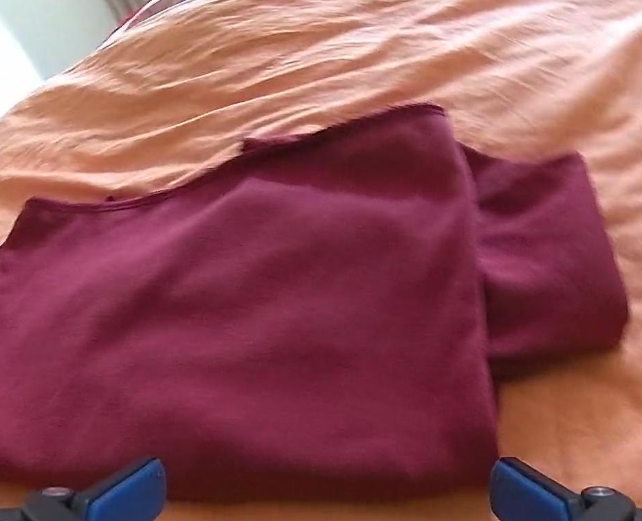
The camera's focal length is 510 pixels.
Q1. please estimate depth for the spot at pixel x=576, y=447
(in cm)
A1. around 20.8 cm

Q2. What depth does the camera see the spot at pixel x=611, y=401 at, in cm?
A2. around 21.7 cm

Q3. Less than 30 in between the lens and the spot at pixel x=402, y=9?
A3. yes

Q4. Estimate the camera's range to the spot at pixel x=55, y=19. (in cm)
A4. around 203.9 cm

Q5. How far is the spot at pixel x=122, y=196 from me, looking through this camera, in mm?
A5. around 444 mm

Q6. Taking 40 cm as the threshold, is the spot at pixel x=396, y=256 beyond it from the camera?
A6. no

